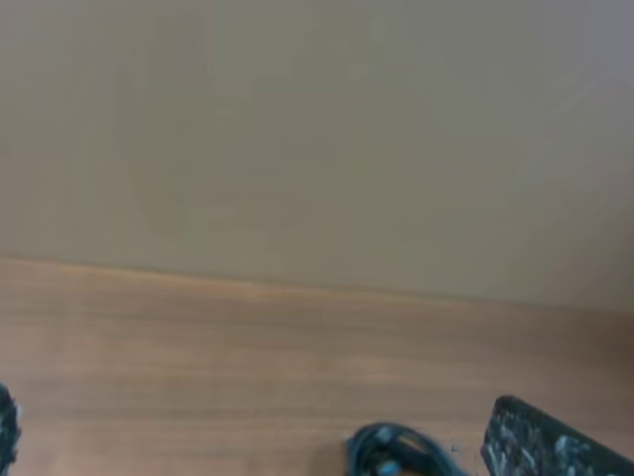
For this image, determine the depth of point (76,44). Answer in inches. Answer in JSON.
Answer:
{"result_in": 19.3}
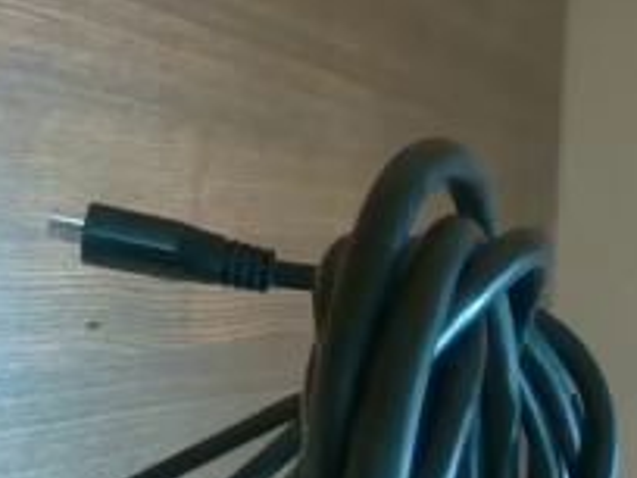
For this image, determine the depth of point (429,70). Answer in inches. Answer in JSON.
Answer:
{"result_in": 25.9}
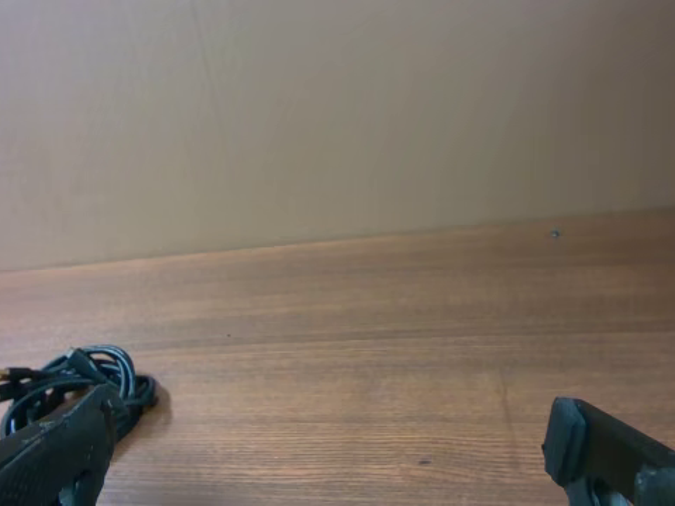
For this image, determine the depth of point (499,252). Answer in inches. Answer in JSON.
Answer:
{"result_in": 21.2}
